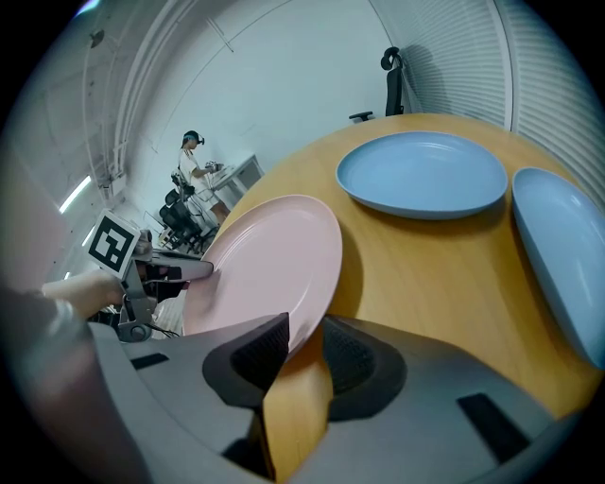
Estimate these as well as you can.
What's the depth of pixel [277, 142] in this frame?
~1653 millimeters
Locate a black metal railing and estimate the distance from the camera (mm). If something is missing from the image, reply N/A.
N/A
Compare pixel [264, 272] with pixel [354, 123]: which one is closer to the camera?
pixel [264, 272]
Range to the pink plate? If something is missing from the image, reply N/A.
~167 millimeters
